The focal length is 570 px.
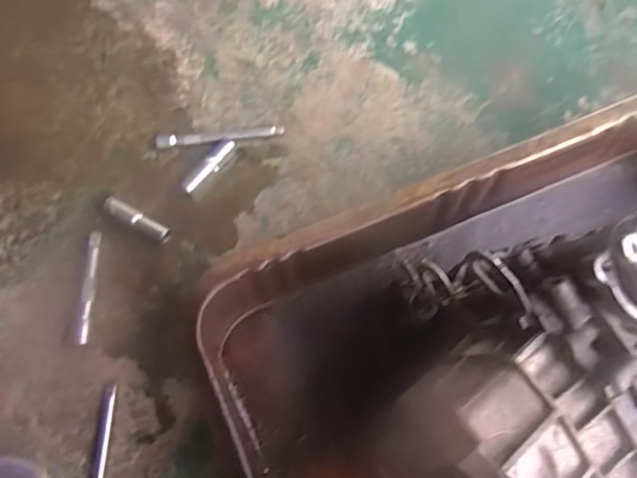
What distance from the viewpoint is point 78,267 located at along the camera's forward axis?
623mm

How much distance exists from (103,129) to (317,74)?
27.4 centimetres

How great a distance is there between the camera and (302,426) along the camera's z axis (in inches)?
22.40

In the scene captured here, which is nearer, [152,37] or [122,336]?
[122,336]

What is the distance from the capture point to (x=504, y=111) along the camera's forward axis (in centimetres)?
70.9

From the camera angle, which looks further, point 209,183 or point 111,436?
point 209,183

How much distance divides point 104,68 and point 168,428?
45.1 centimetres

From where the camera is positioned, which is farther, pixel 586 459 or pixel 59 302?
pixel 59 302

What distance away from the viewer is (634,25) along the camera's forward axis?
757 mm

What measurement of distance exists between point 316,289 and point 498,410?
275 millimetres

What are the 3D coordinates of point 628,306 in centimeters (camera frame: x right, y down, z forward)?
(20.9, 4.6, 38.2)

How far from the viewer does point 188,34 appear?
0.75 metres

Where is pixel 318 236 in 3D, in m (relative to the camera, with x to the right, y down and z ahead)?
(0.000, -0.003, 0.541)

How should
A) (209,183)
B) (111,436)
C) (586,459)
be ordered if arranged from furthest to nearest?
(209,183) > (111,436) > (586,459)

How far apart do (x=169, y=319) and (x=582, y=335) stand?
402 millimetres

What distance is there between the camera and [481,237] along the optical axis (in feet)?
2.10

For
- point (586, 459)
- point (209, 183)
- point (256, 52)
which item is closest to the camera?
point (586, 459)

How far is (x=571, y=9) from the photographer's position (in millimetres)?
765

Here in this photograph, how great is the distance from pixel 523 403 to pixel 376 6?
1.879 feet

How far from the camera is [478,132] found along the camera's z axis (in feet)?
2.29

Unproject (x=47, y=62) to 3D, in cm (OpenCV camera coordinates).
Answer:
(-35.3, -22.9, 73.6)

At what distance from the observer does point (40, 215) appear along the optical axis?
0.65m

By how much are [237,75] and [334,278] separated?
0.30 metres
